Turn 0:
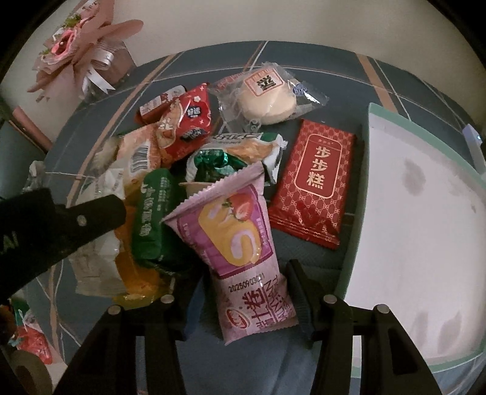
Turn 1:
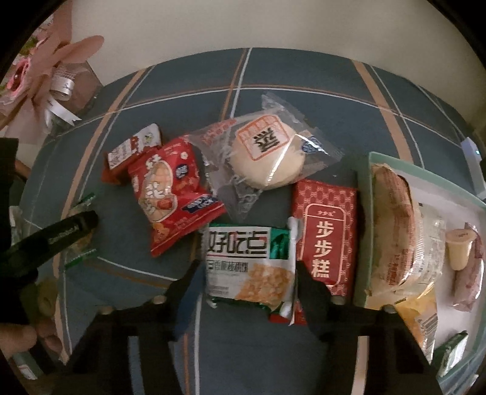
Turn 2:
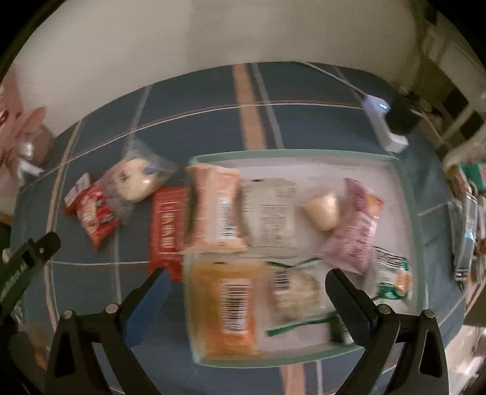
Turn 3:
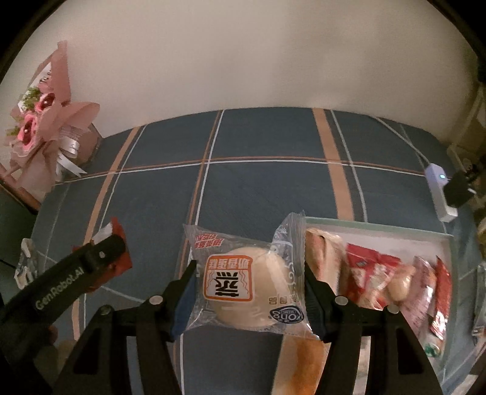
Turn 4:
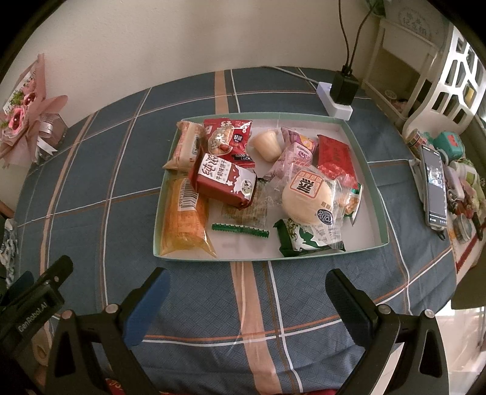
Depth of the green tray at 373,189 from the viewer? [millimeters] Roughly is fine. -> 225 mm.
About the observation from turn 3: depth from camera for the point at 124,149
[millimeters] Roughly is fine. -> 342 mm.
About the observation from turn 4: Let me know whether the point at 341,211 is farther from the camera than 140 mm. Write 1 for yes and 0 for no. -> 1
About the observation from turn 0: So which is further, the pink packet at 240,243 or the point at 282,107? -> The point at 282,107.
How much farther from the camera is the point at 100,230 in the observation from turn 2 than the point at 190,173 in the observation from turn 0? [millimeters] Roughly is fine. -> 76 mm.
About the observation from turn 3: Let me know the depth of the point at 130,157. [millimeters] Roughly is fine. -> 326 mm.
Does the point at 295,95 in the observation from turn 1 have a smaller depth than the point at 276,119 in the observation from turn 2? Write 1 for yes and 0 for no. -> 1
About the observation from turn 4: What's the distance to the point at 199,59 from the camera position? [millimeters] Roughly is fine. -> 373 mm.
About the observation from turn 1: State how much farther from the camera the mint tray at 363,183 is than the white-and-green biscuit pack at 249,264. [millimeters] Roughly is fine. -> 22 mm.
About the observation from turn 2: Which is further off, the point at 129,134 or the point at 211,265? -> The point at 129,134.
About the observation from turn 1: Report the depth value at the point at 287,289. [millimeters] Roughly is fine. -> 101 mm.
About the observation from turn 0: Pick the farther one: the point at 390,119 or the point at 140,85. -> The point at 140,85.
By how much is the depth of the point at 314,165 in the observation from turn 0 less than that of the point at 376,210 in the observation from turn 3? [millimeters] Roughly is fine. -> 91 mm.
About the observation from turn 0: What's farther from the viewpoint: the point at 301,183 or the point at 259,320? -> The point at 301,183.
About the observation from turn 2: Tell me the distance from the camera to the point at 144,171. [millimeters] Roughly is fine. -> 196 mm.
